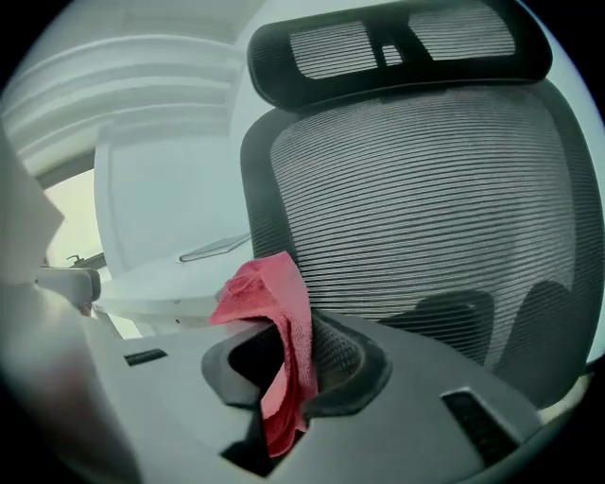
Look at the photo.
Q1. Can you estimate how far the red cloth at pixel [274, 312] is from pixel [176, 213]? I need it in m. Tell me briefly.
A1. That's roughly 1.076 m.

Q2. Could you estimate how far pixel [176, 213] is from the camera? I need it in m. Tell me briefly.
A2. 0.753 m or so.

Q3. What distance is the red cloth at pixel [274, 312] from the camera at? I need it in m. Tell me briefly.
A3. 0.086 m, roughly.

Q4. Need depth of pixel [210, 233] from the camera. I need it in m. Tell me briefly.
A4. It's 0.897 m away.

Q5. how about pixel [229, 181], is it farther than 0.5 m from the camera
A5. yep

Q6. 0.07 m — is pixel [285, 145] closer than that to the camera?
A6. nope

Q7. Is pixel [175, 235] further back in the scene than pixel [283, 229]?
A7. yep

